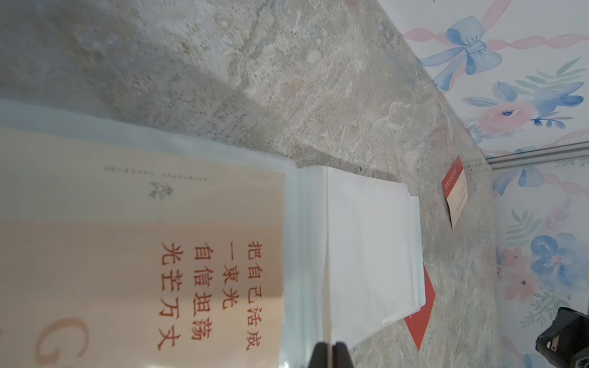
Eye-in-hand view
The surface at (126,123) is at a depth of 164 mm.
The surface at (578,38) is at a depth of 421 mm.
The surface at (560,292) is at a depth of 657 mm.
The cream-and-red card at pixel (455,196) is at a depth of 523 mm.
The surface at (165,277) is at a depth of 149 mm.
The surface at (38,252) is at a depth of 125 mm.
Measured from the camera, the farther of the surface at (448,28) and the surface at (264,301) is the surface at (448,28).
